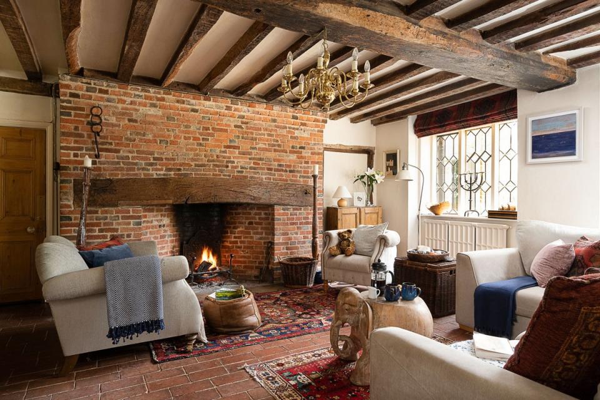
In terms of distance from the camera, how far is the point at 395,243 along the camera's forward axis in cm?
441

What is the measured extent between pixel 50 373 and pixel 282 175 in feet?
11.7

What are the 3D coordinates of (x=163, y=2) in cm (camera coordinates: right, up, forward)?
(-104, 150, 289)

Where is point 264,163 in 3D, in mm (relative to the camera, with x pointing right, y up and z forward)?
(-497, 510, 5344)

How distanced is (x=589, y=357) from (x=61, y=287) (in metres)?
2.75

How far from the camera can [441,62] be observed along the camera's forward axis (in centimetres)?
330

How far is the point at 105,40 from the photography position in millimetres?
3525

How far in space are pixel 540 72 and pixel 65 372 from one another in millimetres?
4817

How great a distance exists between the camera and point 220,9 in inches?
101

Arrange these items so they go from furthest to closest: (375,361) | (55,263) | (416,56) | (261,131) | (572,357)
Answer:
(261,131)
(416,56)
(55,263)
(375,361)
(572,357)

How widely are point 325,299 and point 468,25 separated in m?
3.06

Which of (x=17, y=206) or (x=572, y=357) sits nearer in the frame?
(x=572, y=357)

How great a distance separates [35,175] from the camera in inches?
174

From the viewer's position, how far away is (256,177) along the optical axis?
17.3ft

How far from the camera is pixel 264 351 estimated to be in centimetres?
292

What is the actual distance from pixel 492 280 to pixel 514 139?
9.67ft

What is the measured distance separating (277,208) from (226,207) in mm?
809

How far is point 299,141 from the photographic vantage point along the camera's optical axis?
5621 mm

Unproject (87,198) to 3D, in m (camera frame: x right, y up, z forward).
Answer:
(-2.29, 0.02, 4.09)

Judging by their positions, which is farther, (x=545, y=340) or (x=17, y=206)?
(x=17, y=206)

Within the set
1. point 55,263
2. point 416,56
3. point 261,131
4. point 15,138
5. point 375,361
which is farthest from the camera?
point 261,131

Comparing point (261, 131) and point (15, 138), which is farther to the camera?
point (261, 131)

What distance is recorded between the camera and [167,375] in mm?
2547
